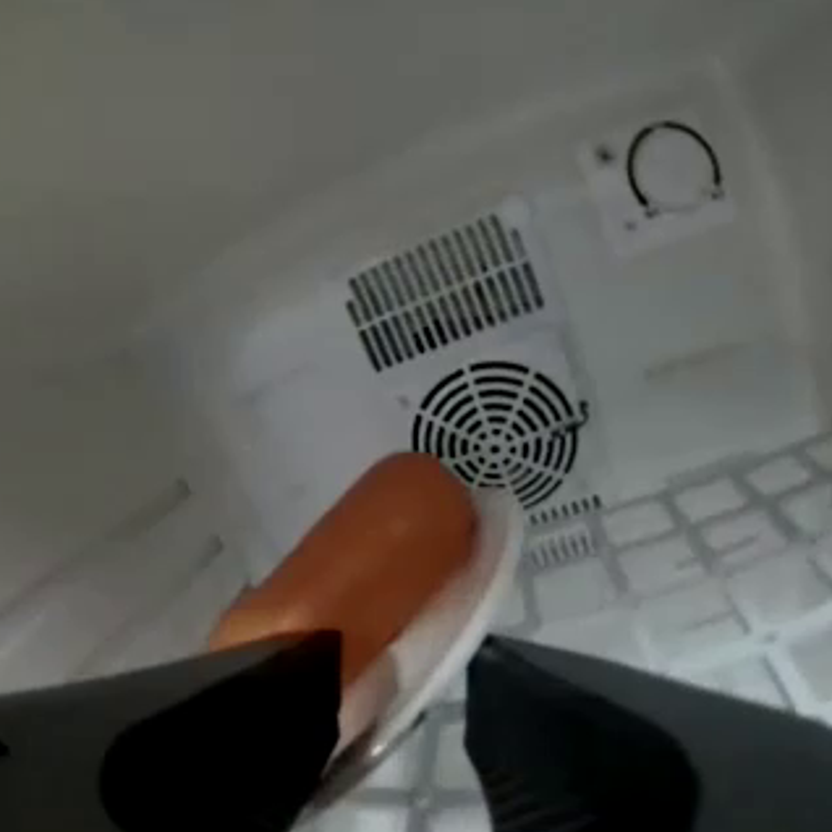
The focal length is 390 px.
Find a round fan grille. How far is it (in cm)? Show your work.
Position in the image: (498, 430)
Edge pixels: (430, 390), (573, 462)
Size in pixels = sqrt((573 - 430)^2 + (462 - 390)^2) = 160 px
Physical size ≈ 8.8 cm
Depth = focal length * physical size / size in pixels = 390 * 8.8 / 160 = 21.5 cm
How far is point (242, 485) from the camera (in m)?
0.244
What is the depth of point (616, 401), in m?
0.194
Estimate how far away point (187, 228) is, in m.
0.178
